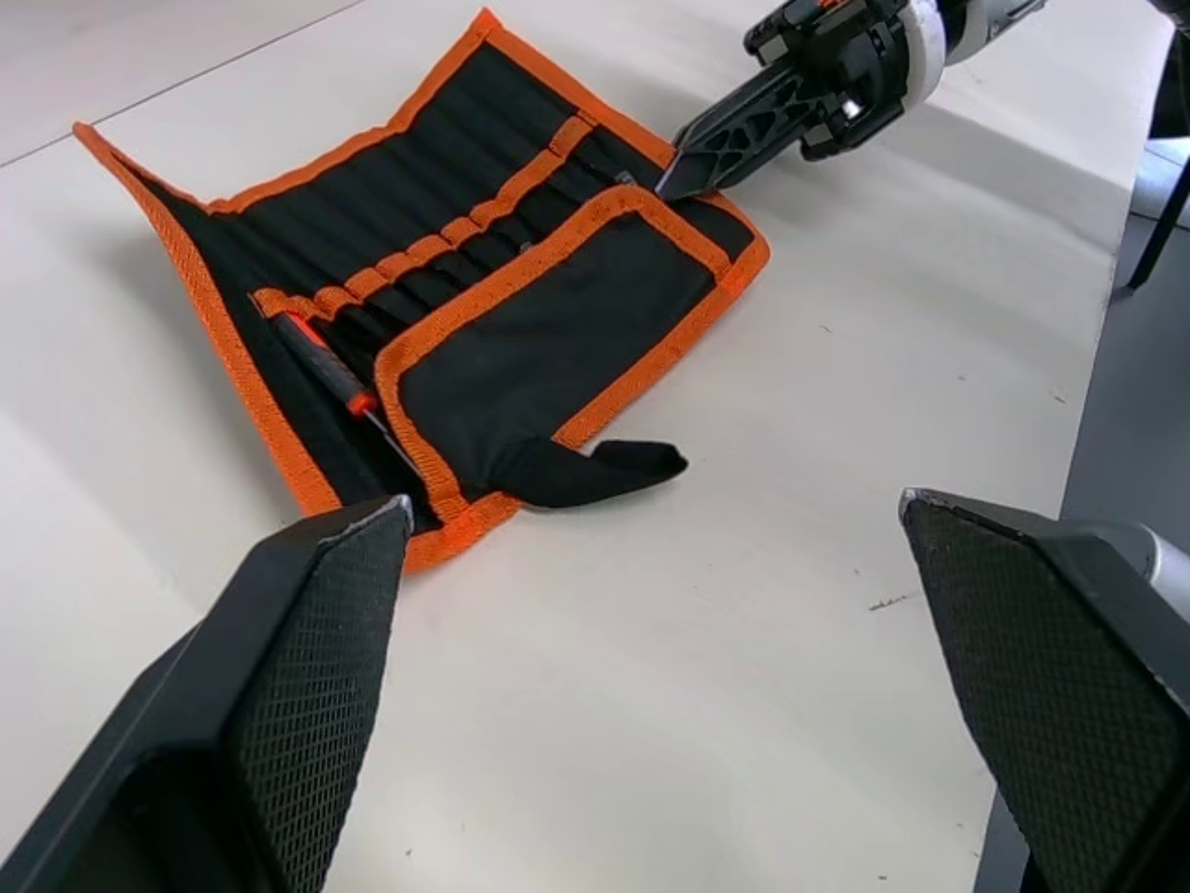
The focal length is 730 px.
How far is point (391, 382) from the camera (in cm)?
23.1
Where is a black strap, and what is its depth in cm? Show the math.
Pixel: (590, 469)
Edges: (494, 471), (674, 477)
Size in the image = sqrt((674 - 494)^2 + (477 - 471)^2) = 180 px
Real size: about 5.8 cm
Depth = focal length * real size / size in the image = 730 * 5.8 / 180 = 23.5 cm
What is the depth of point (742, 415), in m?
0.260
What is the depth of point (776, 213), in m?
0.327
